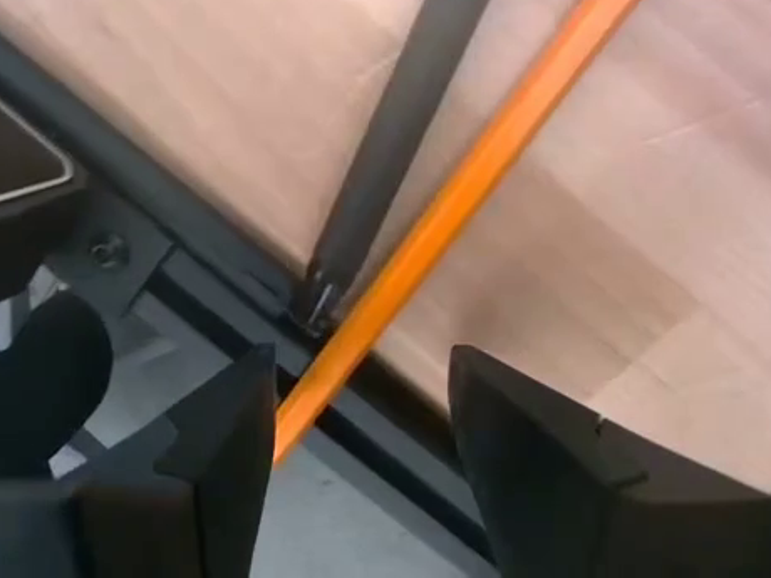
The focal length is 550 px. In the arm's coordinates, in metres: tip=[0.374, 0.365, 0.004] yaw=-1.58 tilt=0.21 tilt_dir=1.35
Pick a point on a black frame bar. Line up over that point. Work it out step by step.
Black frame bar: at (196, 228)
Where the gripper would land: (363, 367)
Offset right in the picture ~ -0.034 m
Offset up in the picture ~ 0.027 m
Picture right, in the arm's axes = (cos(yaw), sin(yaw)) = (cos(-1.58), sin(-1.58)) = (-0.009, -1.000)
Picture up, in the arm's axes = (-sin(yaw), cos(yaw)) = (1.000, -0.009)
Move = offset right * picture right + offset up * picture up = -0.034 * (-0.009, -1.000) + 0.027 * (1.000, -0.009) = (0.027, 0.034) m
Goal = tip + move = (0.374, 0.365) + (0.027, 0.034) = (0.401, 0.399) m
Distance to move = sqrt(0.027**2 + 0.034**2) = 0.043 m
Already lined up (within 0.02 m)? 0.043 >= 0.02, so no
